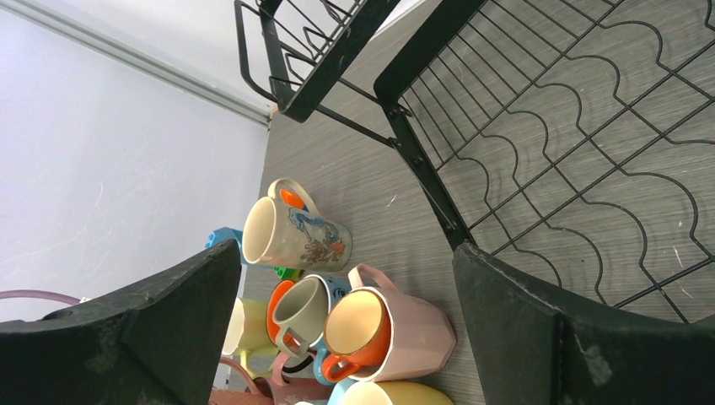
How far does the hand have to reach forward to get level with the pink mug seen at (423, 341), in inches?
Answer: 1.5 inches
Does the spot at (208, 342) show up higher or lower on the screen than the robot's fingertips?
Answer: lower
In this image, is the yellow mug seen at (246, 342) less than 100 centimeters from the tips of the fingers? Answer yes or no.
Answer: yes
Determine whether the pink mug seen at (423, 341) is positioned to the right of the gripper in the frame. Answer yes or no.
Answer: yes
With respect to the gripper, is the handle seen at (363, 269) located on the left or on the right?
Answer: right
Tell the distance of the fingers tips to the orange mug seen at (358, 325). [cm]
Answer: 19.7 centimeters
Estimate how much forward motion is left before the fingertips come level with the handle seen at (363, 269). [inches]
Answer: 4.7 inches
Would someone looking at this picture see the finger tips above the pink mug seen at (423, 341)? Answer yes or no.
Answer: yes
